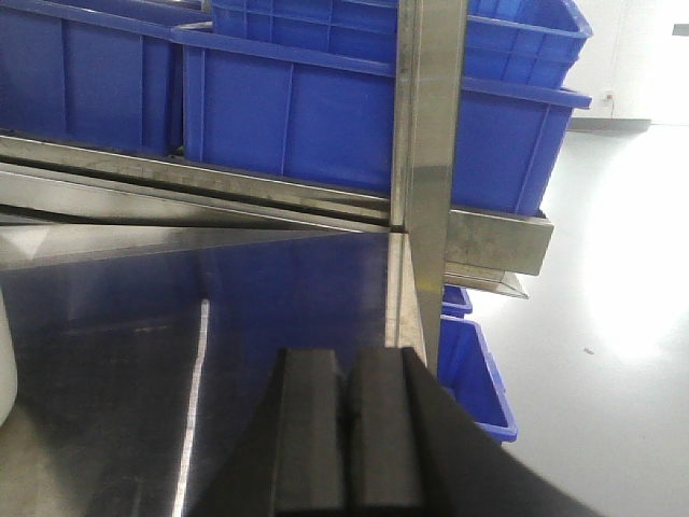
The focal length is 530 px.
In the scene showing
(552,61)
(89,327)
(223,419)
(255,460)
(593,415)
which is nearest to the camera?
(255,460)

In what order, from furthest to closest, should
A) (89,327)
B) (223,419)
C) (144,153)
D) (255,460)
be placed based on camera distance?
(144,153) → (89,327) → (223,419) → (255,460)

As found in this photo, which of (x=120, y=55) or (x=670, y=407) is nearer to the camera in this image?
(x=120, y=55)

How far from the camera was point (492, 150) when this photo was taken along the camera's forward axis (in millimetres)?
590

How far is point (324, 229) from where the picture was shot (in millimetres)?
600

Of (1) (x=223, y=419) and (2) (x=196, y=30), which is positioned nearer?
(1) (x=223, y=419)

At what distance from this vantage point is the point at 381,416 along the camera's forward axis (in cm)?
9.4

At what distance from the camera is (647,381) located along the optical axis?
1766 millimetres

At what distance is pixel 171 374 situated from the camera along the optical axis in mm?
350

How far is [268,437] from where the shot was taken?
87 millimetres

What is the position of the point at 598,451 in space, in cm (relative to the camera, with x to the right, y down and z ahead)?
(69.7, 58.0, 147.5)

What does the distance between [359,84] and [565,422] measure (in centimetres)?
135.3

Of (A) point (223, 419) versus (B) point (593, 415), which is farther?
(B) point (593, 415)

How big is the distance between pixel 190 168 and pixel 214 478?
58.8 cm

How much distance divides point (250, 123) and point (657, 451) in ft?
4.945

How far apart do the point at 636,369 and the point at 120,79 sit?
5.985 feet

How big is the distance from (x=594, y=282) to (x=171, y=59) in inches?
84.49

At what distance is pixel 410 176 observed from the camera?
582mm

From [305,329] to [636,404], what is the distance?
1.627m

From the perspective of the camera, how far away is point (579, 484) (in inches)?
55.58

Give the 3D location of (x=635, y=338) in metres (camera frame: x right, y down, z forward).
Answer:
(1.076, 0.361, 1.981)

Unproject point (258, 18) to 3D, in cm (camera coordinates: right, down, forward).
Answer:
(-9.4, -24.7, 59.5)

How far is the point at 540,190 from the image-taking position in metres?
0.626
